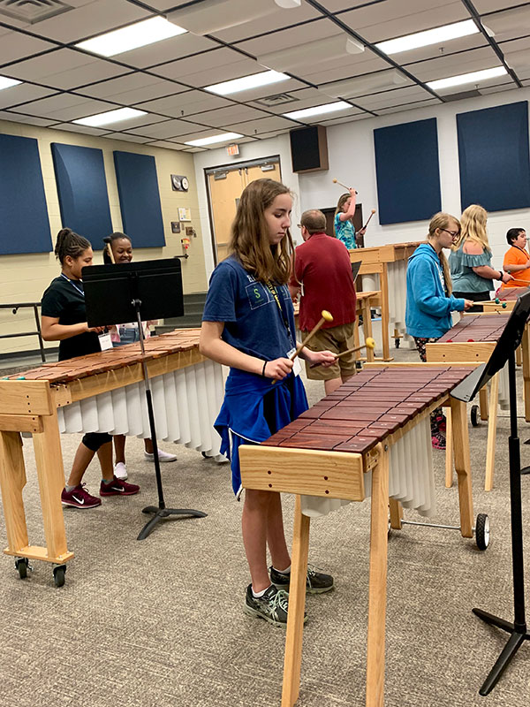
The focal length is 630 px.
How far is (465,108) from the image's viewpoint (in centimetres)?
952

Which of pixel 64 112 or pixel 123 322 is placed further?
pixel 64 112

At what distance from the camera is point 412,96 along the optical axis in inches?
356

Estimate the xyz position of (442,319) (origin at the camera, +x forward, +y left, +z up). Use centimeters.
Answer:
(404, -114, 22)

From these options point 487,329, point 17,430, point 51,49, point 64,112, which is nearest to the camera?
point 17,430

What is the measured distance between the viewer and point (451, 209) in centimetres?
988

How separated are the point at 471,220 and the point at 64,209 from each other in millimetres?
5949

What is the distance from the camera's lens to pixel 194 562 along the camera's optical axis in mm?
2906

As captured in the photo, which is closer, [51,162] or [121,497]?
[121,497]

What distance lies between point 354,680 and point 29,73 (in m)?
6.55

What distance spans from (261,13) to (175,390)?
11.8 feet

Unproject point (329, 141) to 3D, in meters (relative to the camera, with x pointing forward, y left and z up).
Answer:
(10.62, -1.10, 3.59)

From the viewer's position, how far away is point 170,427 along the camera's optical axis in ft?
11.3

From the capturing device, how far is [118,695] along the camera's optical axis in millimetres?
2016

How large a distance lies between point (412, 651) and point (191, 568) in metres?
1.12

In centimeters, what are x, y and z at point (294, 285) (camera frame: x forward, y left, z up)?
(454, -21, 50)

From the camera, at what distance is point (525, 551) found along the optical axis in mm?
2684

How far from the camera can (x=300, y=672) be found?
2043 mm

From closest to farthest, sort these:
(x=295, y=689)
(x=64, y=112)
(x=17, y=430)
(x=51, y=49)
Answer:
(x=295, y=689), (x=17, y=430), (x=51, y=49), (x=64, y=112)

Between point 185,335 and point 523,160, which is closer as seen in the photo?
point 185,335

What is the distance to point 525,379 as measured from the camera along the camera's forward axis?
4508mm

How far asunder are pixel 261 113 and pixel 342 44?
9.57 ft

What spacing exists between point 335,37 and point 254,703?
6.07 metres
